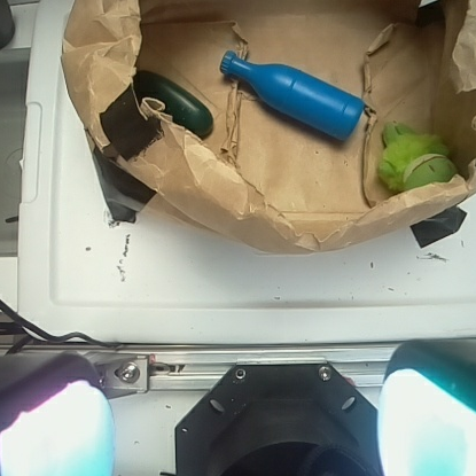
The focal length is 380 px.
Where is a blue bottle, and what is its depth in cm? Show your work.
Position in the image: (297, 94)
Edge pixels: (222, 58), (357, 123)
Size in the image = sqrt((357 - 222)**2 + (123 - 58)**2) = 150 px
Real size ~ 11.1 cm
Depth = focal length * real size / size in the image = 380 * 11.1 / 150 = 28.1 cm
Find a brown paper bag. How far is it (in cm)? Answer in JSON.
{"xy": [266, 181], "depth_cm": 29.7}
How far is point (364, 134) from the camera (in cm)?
29.9
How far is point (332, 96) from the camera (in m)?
0.274
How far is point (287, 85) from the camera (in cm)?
27.6
